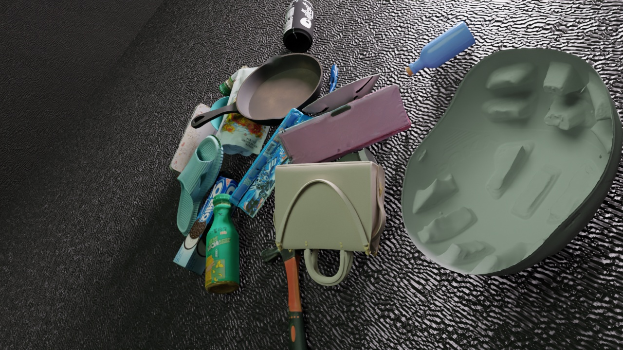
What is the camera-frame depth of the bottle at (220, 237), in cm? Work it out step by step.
Edges: (222, 193), (221, 293)
Real size across the view ≈ 20.9 cm
Size in pixels = sqrt((222 - 221)^2 + (293 - 193)^2) = 100 px
Focal length ≈ 450 px
Depth = focal length * real size / size in pixels = 450 * 20.9 / 100 = 94.0 cm
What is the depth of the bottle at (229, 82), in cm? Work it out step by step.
Edges: (244, 65), (223, 95)
Real size across the view ≈ 11.1 cm
Size in pixels = sqrt((244 - 223)^2 + (95 - 65)^2) = 37 px
Depth = focal length * real size / size in pixels = 450 * 11.1 / 37 = 135.0 cm
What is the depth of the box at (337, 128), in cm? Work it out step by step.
Edges: (287, 155), (403, 105)
Real size across the view ≈ 22.9 cm
Size in pixels = sqrt((403 - 287)^2 + (155 - 105)^2) = 126 px
Depth = focal length * real size / size in pixels = 450 * 22.9 / 126 = 81.8 cm
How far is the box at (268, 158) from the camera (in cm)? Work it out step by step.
Edges: (306, 114), (241, 209)
Real size across the view ≈ 24.5 cm
Size in pixels = sqrt((306 - 241)^2 + (209 - 114)^2) = 115 px
Depth = focal length * real size / size in pixels = 450 * 24.5 / 115 = 95.9 cm
